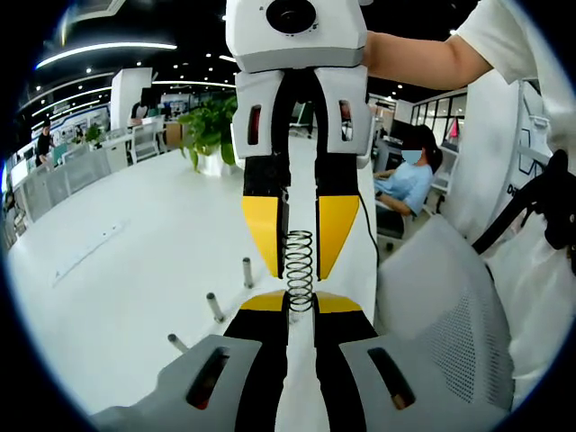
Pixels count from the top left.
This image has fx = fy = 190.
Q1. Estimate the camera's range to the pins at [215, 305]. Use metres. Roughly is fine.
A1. 0.20 m

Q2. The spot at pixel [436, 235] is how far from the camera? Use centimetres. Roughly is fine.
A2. 24 cm

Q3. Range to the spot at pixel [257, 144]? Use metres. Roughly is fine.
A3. 0.10 m

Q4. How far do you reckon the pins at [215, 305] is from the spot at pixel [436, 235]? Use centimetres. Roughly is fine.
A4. 33 cm

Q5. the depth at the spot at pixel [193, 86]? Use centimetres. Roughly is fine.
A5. 472 cm

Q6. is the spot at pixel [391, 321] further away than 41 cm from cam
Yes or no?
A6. no

